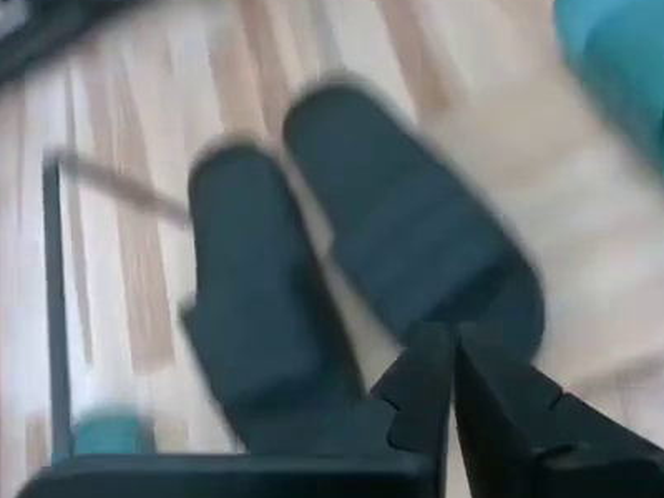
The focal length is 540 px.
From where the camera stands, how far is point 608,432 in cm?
6.0

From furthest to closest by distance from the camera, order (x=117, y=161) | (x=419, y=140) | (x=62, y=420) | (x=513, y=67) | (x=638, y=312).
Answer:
(x=117, y=161)
(x=62, y=420)
(x=513, y=67)
(x=419, y=140)
(x=638, y=312)

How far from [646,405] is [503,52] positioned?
27.4cm

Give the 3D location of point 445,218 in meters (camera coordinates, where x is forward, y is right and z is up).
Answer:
(0.287, 0.062, 0.017)

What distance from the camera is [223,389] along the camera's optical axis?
0.33 metres

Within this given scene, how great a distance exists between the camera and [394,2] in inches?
18.38

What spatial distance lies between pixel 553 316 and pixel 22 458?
489 mm

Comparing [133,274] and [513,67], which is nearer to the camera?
[513,67]

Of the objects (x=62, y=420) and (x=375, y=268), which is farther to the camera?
(x=62, y=420)

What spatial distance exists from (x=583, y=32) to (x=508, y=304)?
0.17m

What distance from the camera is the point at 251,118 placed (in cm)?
50.6

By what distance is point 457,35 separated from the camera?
0.43 meters

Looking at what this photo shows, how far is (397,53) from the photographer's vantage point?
0.45 meters

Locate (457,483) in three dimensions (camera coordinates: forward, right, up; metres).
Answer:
(0.333, 0.079, -0.149)

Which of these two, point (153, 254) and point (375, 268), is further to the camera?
point (153, 254)

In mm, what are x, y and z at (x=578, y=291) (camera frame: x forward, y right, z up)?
(297, 142, -24)

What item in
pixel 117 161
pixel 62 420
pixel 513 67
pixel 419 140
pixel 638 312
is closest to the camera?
pixel 638 312

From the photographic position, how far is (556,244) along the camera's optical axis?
0.31 metres

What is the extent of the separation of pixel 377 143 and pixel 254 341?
0.14m

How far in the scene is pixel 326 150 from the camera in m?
0.36

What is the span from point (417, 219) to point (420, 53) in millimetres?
211

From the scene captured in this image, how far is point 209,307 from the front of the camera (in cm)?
34.0

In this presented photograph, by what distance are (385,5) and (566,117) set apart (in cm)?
21.9
